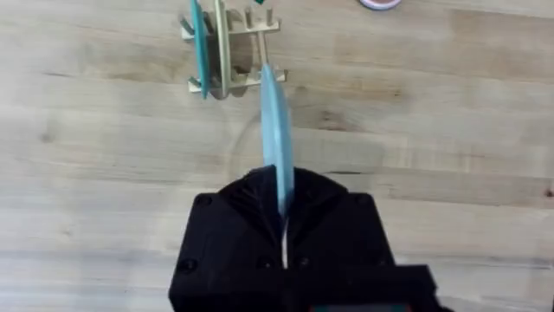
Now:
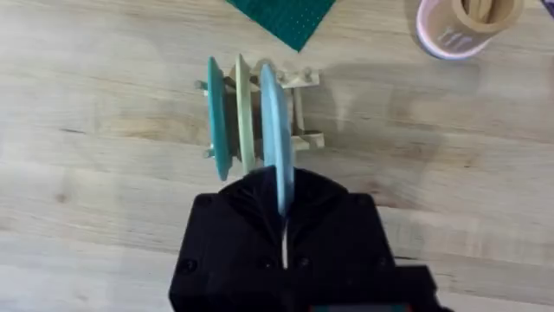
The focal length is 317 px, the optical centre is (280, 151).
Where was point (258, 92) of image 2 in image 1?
[227, 36]
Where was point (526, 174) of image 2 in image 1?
[440, 99]
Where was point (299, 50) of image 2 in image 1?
[260, 2]
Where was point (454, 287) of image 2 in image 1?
[393, 194]
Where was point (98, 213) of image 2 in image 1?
[83, 150]
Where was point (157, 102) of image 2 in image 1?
[138, 47]
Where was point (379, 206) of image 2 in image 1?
[331, 130]
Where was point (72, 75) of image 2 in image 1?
[56, 24]
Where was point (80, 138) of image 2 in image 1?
[65, 81]
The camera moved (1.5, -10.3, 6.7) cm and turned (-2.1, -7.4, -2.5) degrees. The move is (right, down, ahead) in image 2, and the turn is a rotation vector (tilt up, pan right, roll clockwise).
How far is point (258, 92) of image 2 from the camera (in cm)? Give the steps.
In image 1: (227, 36)
Lens distortion: small
Corrected for the turn = (227, 36) rotated by (2.1, 7.4, 2.5) degrees = (273, 23)
Disparity in y = 23 - 92 = -69 px
Pixels from centre = 23 - 151 = -128 px
Depth = (focal length * move down - pixels from centre * move ahead) / disparity = (317 * (-10.3) - (-128) * 6.7) / (-69) = (-3265.1 - (-857.6)) / (-69) = -2407.5 / (-69) = 34.9 cm
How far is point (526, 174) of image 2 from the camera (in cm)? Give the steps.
In image 1: (440, 99)
Lens distortion: small
Corrected for the turn = (440, 99) rotated by (2.1, 7.4, 2.5) degrees = (499, 91)
Disparity in y = 91 - 174 = -83 px
Pixels from centre = 91 - 151 = -60 px
Depth = (focal length * move down - pixels from centre * move ahead) / disparity = (317 * (-10.3) - (-60) * 6.7) / (-83) = (-3265.1 - (-402)) / (-83) = -2863.1 / (-83) = 34.5 cm
